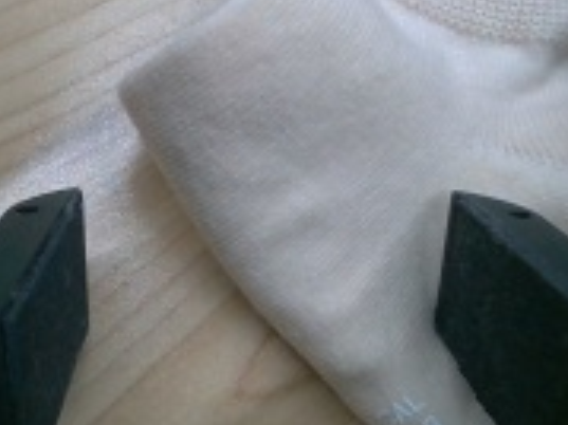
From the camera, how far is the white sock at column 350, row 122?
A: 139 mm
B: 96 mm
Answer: B: 96 mm
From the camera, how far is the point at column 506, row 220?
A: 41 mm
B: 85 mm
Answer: B: 85 mm
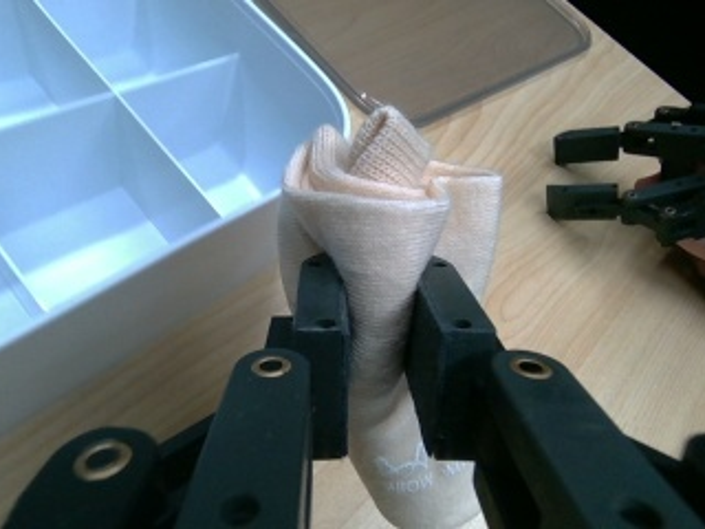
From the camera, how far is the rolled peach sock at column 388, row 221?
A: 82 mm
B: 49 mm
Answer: A: 82 mm
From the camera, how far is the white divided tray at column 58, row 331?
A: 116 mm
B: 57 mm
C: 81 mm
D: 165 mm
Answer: A: 116 mm
